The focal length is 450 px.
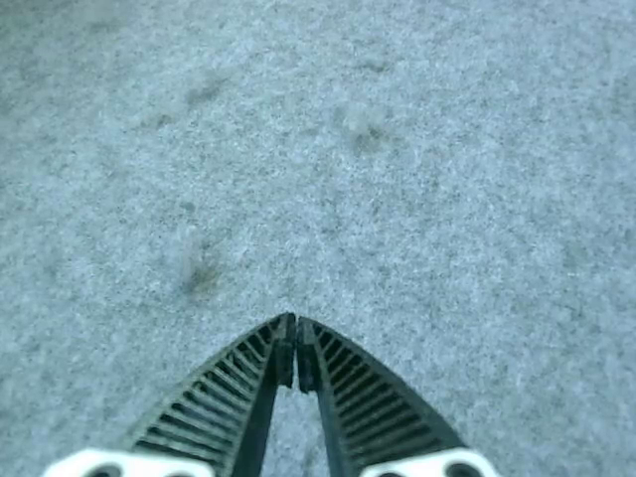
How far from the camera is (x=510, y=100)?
0.675ft

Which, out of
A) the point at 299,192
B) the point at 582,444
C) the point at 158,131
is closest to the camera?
the point at 582,444

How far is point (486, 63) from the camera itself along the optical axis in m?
0.220

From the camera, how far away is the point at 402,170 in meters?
0.192

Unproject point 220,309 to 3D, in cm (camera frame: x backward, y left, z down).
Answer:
(-16.8, 4.1, 2.6)

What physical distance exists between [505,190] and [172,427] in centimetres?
15.0

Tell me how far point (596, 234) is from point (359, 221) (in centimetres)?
8.9

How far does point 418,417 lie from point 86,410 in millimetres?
122

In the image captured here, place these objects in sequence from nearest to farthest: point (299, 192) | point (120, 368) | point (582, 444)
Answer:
point (582, 444) < point (120, 368) < point (299, 192)

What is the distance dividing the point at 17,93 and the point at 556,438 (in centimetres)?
29.7

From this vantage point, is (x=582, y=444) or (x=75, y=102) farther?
(x=75, y=102)

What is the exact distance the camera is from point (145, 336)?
6.53 inches

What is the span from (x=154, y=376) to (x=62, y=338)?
4.1 cm

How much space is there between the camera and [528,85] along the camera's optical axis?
20.9 cm

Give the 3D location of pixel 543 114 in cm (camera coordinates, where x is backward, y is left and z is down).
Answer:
(-19.9, -9.5, -5.5)

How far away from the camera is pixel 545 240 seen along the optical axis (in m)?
0.169

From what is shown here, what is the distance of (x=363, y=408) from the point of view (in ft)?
0.302

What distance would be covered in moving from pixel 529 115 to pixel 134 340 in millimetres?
188

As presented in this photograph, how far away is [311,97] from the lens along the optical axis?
0.723 ft

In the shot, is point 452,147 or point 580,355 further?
point 452,147

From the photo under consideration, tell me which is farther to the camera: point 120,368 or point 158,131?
point 158,131

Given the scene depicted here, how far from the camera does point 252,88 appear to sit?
0.747 feet

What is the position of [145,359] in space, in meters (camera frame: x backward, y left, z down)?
(-0.161, 0.066, 0.043)
